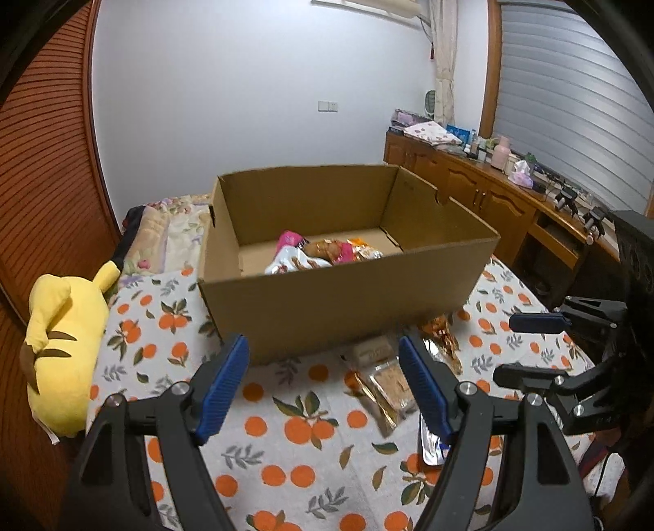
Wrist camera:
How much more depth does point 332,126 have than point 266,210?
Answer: 1.479 m
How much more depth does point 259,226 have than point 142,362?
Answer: 0.172 m
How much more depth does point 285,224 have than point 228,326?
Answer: 0.214 m
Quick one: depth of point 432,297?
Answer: 0.256 m
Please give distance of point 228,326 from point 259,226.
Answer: 0.234 m
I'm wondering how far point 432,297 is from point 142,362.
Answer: 0.335 m
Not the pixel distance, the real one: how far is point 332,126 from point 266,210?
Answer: 1.858 m
